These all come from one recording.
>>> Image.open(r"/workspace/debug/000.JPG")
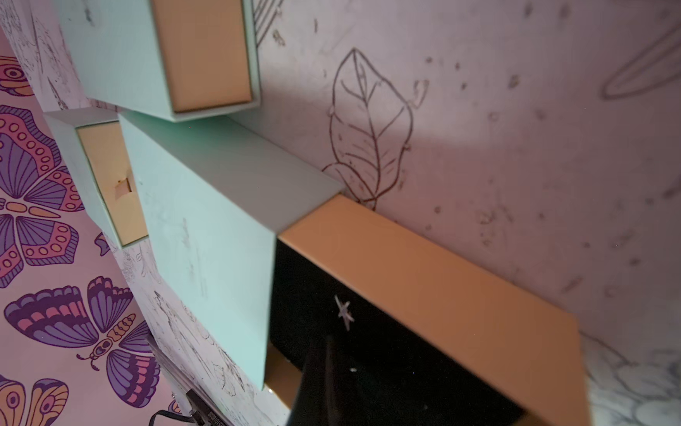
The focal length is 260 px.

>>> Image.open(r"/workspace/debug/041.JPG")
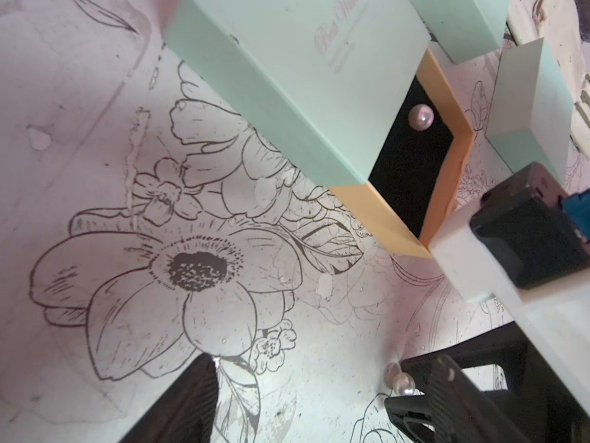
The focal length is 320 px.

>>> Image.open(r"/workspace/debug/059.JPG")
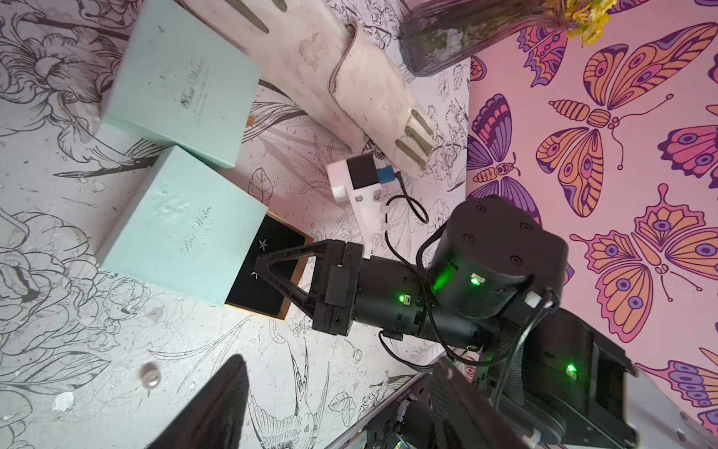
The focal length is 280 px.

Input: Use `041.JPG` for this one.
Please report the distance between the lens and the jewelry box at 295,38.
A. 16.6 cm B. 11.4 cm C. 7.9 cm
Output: B. 11.4 cm
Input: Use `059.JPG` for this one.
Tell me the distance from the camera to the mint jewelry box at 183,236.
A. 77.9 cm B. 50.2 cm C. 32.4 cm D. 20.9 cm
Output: D. 20.9 cm
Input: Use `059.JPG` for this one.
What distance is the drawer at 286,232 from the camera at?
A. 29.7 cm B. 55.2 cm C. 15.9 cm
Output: A. 29.7 cm
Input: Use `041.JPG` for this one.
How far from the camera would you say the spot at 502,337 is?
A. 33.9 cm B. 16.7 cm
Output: B. 16.7 cm
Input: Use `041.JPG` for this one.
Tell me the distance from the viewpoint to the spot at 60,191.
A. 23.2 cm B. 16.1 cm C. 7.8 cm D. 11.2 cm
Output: D. 11.2 cm
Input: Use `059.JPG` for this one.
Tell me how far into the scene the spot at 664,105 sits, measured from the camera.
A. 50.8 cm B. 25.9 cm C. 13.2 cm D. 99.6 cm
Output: A. 50.8 cm
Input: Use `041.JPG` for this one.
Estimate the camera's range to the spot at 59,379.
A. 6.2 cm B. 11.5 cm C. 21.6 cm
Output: B. 11.5 cm
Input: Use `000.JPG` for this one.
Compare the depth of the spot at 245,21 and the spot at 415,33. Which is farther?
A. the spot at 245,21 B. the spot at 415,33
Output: A. the spot at 245,21
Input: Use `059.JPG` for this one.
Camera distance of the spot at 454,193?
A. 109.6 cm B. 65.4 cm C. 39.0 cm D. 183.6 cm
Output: B. 65.4 cm
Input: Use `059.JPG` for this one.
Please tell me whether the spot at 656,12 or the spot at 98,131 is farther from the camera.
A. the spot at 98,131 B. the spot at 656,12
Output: B. the spot at 656,12
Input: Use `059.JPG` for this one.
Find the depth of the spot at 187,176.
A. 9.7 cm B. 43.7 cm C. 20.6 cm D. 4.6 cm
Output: C. 20.6 cm
